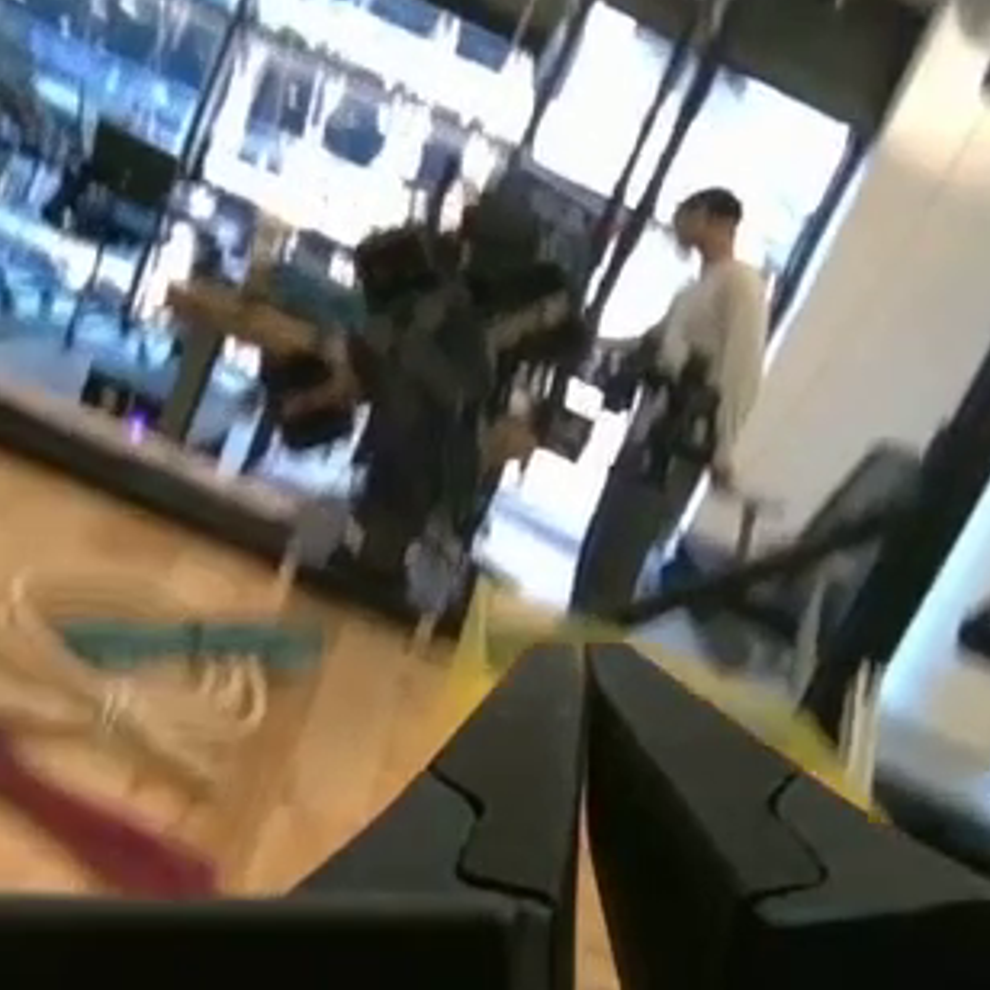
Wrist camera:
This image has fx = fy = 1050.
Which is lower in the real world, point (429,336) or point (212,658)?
Point (212,658) is lower.
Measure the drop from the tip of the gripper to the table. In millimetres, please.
The drop is 229 millimeters.
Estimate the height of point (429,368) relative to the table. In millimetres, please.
It's 198 millimeters up.
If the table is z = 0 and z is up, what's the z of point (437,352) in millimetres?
Its height is 207 millimeters.
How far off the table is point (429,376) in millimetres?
Its height is 193 millimeters.
